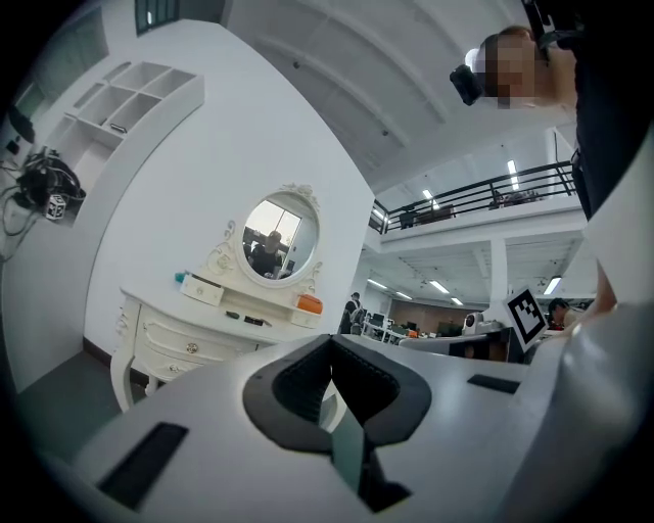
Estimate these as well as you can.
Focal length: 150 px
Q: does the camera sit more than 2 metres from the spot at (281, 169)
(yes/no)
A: no
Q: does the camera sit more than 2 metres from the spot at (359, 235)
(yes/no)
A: no
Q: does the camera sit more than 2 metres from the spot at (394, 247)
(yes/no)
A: yes
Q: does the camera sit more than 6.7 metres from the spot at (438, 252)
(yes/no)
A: no
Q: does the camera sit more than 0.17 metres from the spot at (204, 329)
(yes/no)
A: yes
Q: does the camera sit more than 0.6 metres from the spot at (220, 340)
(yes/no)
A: no
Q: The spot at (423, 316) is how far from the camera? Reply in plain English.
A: 5.3 metres or so.
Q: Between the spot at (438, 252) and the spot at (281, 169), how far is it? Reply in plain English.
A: Estimated: 3.2 metres.
